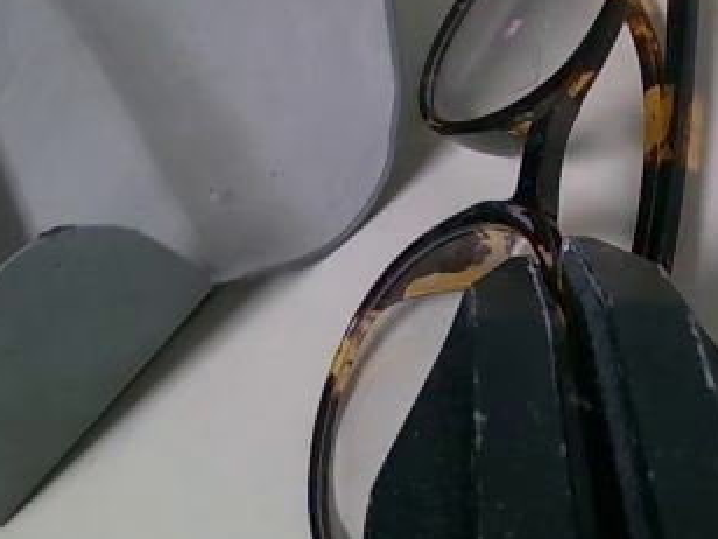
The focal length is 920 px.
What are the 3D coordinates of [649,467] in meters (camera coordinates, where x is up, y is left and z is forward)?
(-0.013, -0.020, 0.061)

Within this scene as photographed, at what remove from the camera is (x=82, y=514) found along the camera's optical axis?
15.9 centimetres

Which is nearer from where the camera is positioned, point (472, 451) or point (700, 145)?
point (472, 451)

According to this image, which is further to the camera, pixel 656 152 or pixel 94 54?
pixel 94 54

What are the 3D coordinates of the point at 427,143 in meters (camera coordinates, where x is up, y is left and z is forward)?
(0.022, -0.012, 0.158)

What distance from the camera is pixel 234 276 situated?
160 millimetres

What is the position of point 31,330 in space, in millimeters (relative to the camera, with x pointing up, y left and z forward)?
(-9, 48, 144)

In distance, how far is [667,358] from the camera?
70mm

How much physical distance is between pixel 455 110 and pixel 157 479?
0.078m

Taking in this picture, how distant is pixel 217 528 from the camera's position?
0.475 feet

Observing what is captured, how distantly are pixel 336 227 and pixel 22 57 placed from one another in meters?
0.108

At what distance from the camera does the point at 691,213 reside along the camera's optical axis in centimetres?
12.7

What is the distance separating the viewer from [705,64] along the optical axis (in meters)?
0.138

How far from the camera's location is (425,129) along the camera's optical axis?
15.9 centimetres

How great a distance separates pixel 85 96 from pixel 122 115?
0.046 feet

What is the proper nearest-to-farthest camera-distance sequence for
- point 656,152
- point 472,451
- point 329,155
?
point 472,451
point 656,152
point 329,155

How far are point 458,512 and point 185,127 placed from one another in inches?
5.43

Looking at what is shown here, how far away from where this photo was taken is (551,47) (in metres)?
0.150

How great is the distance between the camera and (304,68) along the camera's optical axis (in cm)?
17.7

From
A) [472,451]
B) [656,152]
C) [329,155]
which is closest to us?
[472,451]

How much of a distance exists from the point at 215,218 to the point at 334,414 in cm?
4.8

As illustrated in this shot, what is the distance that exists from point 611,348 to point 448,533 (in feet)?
0.068
